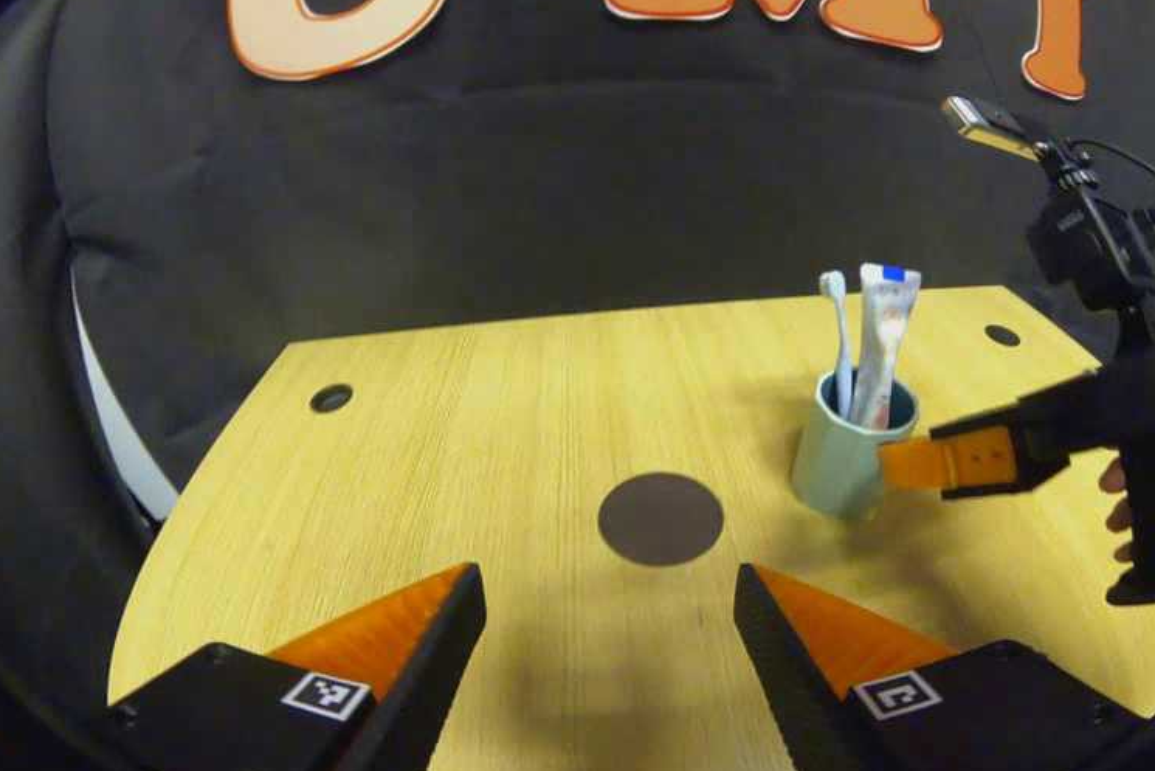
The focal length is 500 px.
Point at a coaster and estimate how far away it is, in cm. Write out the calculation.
Position in the image: (661, 518)
Edge pixels: (597, 519), (723, 519)
Size in the image = 723 − 597 = 126 px
Actual size ≈ 9.1 cm
Depth = focal length × actual size / size in the image = 500 × 9.1 / 126 = 36.1 cm
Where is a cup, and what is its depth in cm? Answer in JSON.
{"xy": [836, 470], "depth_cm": 30.4}
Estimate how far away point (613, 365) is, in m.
0.50
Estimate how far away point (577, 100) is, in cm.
42.3
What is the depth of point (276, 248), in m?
0.47
